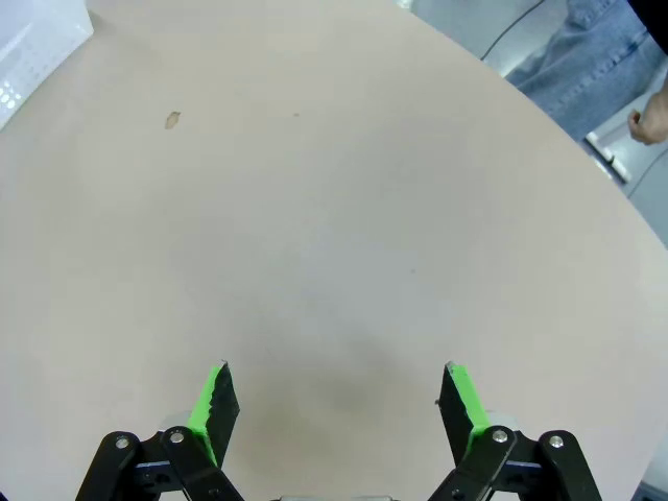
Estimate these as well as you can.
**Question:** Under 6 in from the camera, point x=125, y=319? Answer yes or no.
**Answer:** No.

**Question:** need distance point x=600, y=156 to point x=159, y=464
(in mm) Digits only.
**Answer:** 1696

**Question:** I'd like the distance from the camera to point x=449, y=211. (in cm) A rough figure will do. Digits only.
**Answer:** 28

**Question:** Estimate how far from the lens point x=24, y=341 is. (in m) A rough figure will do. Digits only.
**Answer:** 0.22

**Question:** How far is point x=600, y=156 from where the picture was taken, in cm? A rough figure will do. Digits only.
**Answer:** 125

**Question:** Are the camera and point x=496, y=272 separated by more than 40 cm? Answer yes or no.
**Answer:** No.

